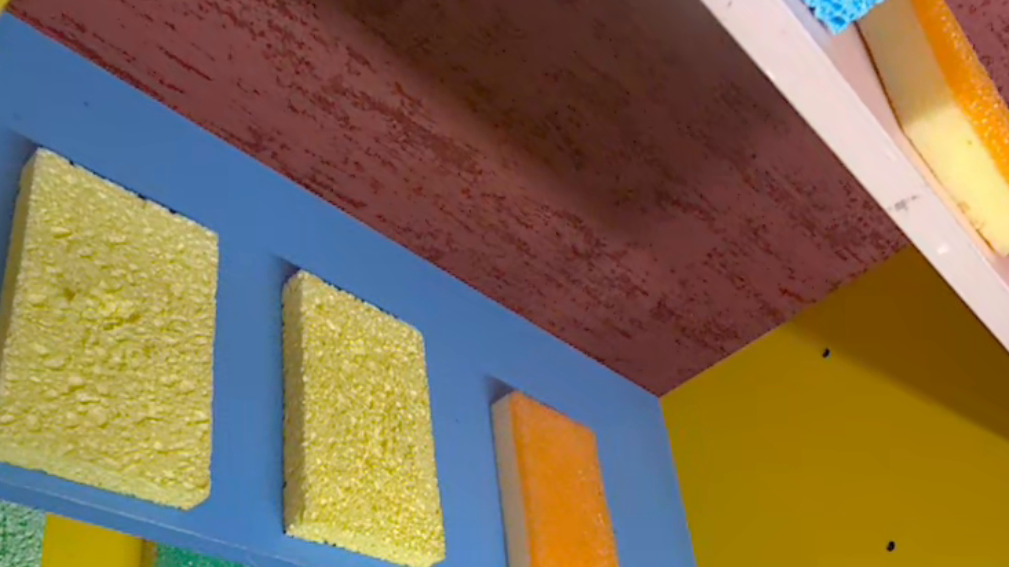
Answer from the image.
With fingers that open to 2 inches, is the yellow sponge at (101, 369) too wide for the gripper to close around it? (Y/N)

Y

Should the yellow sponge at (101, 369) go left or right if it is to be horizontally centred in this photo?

right

